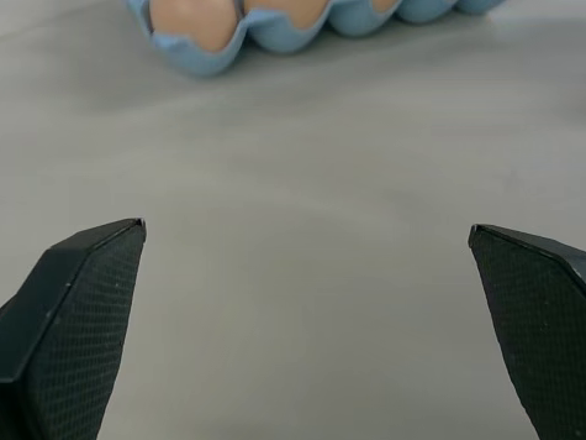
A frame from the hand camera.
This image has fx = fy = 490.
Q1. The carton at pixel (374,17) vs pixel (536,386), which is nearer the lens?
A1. pixel (536,386)

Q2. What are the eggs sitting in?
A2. The eggs are sitting in a blue carton.

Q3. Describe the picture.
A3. A gripper's two dark, textured fingers reach over a plain pale surface, with part of a blue carton of brown eggs at the top edge.

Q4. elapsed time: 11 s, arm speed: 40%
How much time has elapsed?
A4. 11 seconds have elapsed.

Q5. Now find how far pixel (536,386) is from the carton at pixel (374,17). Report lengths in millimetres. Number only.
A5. 212

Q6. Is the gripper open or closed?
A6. The gripper is open.

